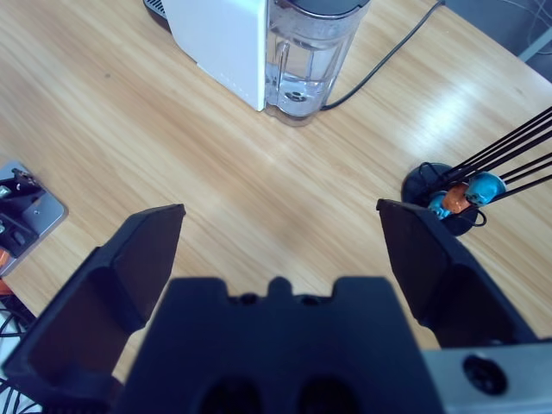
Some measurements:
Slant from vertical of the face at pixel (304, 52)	10 degrees
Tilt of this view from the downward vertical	17 degrees
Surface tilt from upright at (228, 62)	0 degrees
